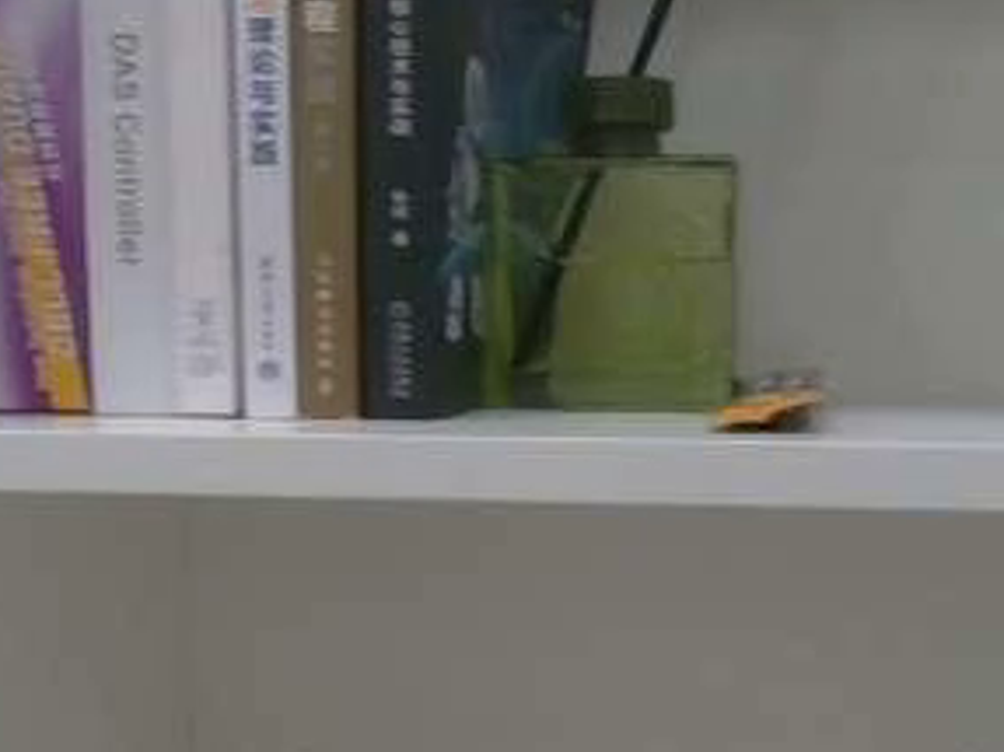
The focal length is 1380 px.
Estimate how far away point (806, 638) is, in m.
0.618
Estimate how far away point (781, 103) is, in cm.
59.0
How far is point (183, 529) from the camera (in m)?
0.639
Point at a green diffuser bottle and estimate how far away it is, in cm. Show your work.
Pixel: (613, 232)
Opposite edges: (488, 243), (732, 243)
Size in pixels = 732 − 488 = 244 px
Real size ≈ 8.6 cm
Depth = focal length × real size / size in pixels = 1380 × 8.6 / 244 = 48.6 cm
